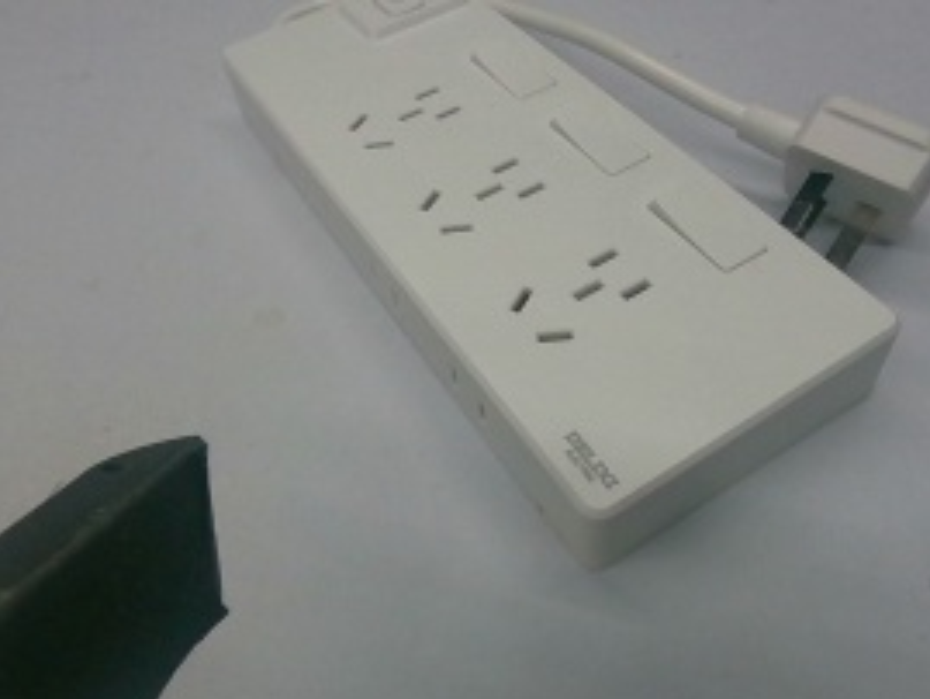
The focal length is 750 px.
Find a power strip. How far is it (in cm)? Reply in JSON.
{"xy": [644, 337], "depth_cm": 16.7}
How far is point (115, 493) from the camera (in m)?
0.075
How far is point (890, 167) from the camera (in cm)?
18.3
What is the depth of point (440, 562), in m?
0.167
